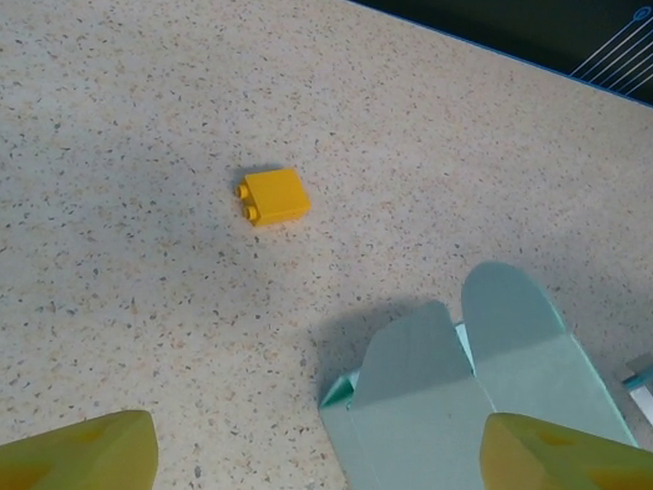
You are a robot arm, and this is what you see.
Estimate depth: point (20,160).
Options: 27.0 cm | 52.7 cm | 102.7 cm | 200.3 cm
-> 27.0 cm
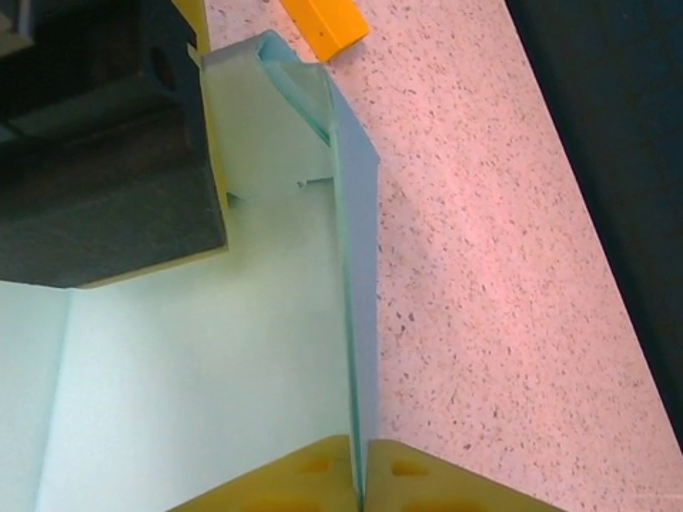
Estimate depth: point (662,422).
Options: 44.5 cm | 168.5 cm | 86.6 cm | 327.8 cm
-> 44.5 cm
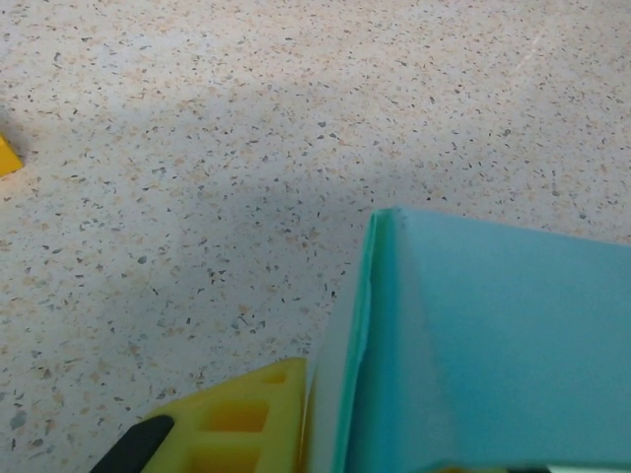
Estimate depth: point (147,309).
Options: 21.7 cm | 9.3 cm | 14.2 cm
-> 14.2 cm
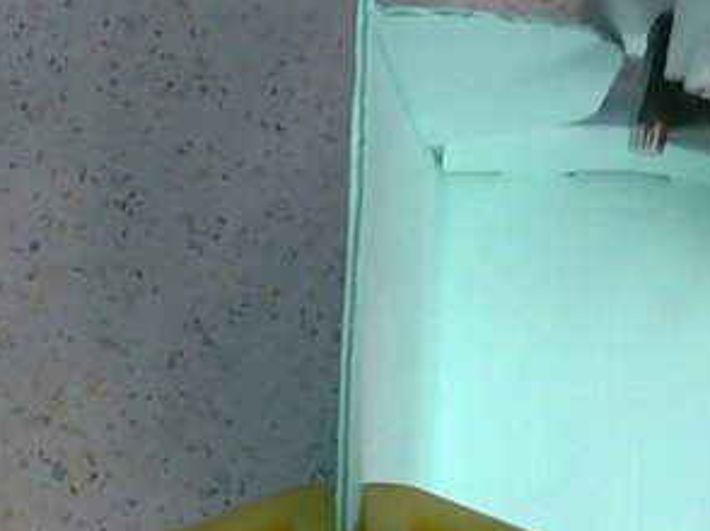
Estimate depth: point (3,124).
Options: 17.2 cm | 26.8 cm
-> 26.8 cm
